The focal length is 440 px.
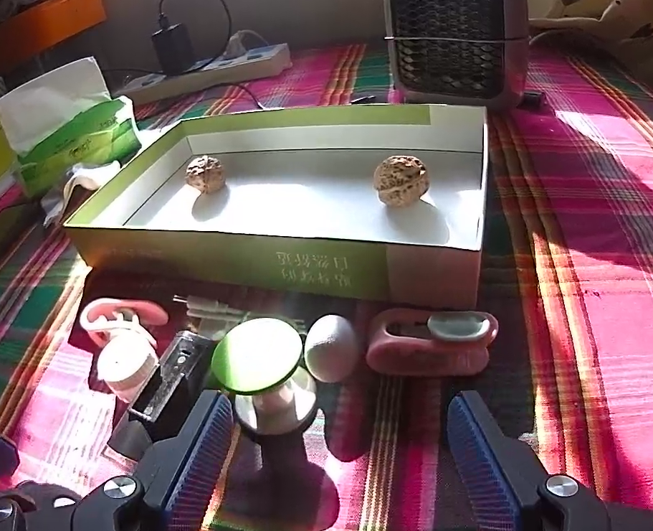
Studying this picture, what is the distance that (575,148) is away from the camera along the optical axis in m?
0.276

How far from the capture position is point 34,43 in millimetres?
510

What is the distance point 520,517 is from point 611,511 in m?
0.022

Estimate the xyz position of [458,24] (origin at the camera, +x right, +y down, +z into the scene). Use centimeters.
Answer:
(9.8, -18.4, 28.8)

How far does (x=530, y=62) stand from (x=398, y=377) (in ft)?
1.454

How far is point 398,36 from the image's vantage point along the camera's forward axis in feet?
1.051

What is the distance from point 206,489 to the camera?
0.298 feet

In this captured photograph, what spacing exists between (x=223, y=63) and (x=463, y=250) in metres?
0.479

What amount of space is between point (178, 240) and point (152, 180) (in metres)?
0.132

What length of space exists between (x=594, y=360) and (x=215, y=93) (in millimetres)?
493

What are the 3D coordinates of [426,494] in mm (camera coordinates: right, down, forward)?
(33, 76, 130)

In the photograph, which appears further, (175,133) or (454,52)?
(175,133)

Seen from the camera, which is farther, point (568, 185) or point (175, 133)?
point (175, 133)

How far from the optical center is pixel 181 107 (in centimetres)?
48.9

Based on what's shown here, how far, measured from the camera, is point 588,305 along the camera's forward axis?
174mm

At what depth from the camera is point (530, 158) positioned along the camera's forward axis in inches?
10.73

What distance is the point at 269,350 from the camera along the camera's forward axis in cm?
15.1

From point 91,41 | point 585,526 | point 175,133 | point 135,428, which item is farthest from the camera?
point 91,41

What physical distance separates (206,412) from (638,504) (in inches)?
5.62

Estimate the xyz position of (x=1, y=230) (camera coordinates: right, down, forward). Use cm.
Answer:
(-32.9, -4.0, 35.7)

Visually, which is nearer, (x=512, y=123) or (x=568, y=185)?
(x=568, y=185)

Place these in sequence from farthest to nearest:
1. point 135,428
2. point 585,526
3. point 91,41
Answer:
point 91,41 → point 135,428 → point 585,526

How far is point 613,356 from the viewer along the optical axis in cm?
15.2
